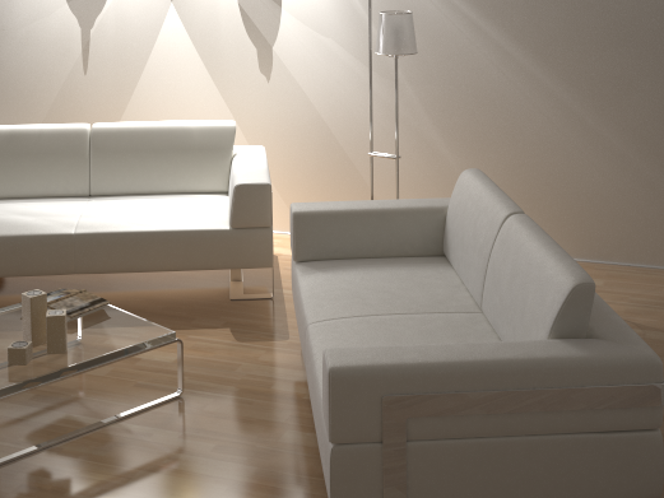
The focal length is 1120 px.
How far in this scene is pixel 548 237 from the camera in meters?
3.59

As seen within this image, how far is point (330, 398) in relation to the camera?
10.0 ft

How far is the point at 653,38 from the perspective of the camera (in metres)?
5.42

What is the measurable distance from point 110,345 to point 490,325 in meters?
1.33

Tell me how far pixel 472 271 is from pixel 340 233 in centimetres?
68

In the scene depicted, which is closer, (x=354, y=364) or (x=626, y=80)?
(x=354, y=364)

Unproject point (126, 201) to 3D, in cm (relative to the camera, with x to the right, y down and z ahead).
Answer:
(-99, -22, 546)

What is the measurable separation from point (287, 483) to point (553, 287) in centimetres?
106

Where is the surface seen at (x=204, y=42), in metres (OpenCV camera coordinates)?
(-0.72, -1.15, 6.24)

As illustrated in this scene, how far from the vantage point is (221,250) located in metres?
5.10

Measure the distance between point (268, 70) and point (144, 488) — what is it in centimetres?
301

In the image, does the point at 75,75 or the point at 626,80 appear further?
the point at 75,75

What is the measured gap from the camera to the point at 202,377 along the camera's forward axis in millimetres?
4486

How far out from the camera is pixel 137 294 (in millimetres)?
5411

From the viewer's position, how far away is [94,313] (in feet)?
14.5

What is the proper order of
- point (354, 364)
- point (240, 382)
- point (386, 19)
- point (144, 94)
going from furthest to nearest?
point (144, 94)
point (386, 19)
point (240, 382)
point (354, 364)

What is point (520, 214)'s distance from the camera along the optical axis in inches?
152

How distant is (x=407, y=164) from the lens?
237 inches

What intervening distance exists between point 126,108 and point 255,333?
2.16 m

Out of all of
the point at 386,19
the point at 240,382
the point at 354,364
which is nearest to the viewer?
the point at 354,364

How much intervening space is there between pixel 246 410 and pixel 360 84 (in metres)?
2.34

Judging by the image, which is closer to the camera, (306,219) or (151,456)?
(151,456)

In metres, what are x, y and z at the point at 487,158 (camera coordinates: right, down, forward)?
(0.81, -0.47, 5.87)
